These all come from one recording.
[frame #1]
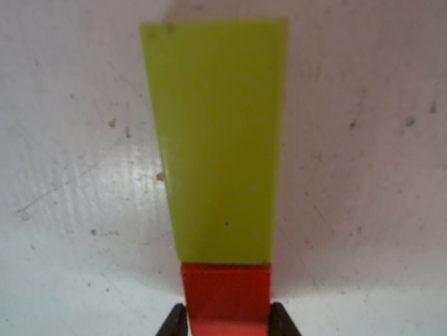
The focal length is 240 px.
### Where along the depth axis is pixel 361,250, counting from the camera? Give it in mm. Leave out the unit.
88

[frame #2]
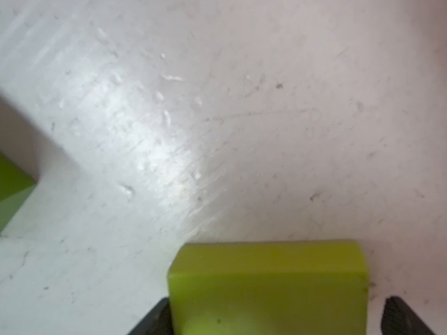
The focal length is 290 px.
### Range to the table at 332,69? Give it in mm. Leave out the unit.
78

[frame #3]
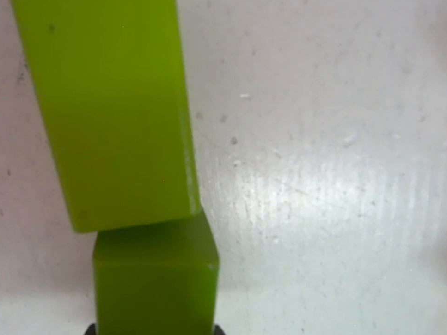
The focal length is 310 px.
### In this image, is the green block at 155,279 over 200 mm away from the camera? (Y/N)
N

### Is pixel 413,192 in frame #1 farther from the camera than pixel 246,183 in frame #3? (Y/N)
N

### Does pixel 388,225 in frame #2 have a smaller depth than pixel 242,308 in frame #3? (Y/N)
Y

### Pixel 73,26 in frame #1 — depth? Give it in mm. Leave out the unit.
63

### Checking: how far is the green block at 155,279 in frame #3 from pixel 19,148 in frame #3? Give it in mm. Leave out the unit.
56

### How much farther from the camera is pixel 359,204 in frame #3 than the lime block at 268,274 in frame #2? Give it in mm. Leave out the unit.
26

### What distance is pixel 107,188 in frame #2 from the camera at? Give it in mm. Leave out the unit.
104

